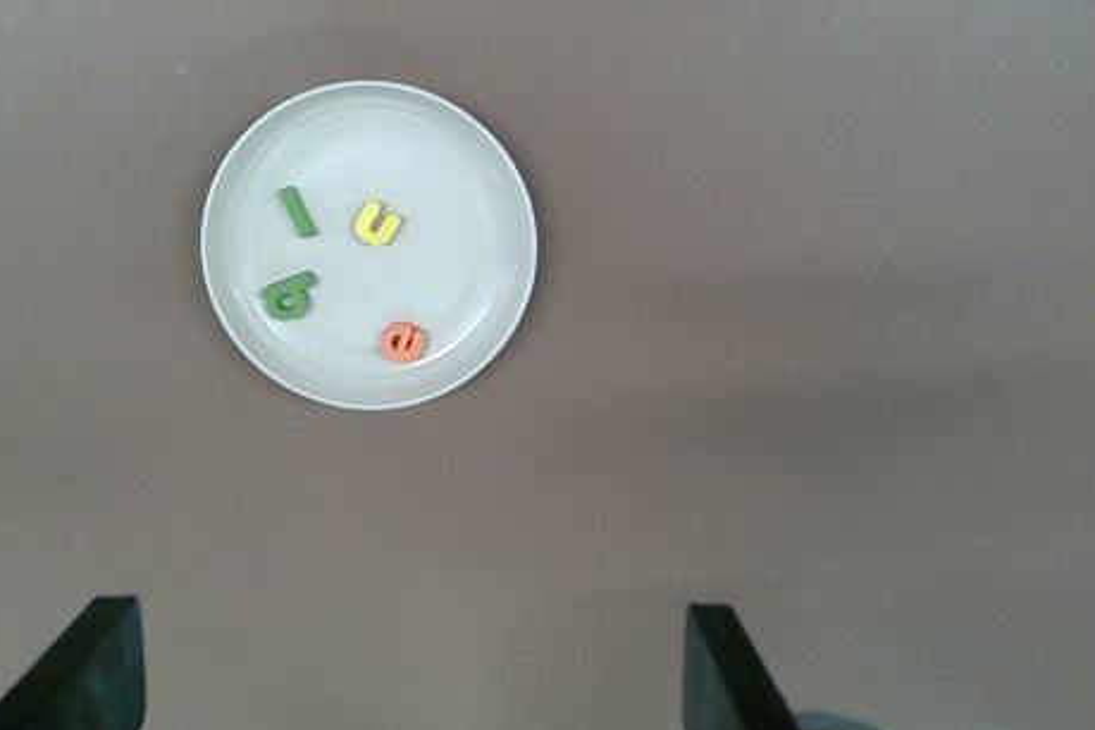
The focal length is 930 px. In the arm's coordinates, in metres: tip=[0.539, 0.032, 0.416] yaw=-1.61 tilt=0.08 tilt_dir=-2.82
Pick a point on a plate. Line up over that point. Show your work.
Plate: pixel (456, 187)
Going straight down, the gripper lands at: (439, 255)
Gap right in the image ≈ 0.011 m
Gap up in the image ≈ 0.042 m
Image right, in the arm's axes = (cos(yaw), sin(yaw)) = (cos(-1.61), sin(-1.61)) = (-0.039, -0.999)
Image up, in the arm's axes = (-sin(yaw), cos(yaw)) = (0.999, -0.039)
Move = gap right × image right + gap up × image up = 0.011 × (-0.039, -0.999) + 0.042 × (0.999, -0.039) = (0.042, -0.013) m
Target = tip + move = (0.539, 0.032) + (0.042, -0.013) = (0.581, 0.019) m
Length of the move = √(0.042² + (-0.013)²) = 0.044 m
Lined up to begin with (within 0.02 m)? 0.044 ≥ 0.02, so no
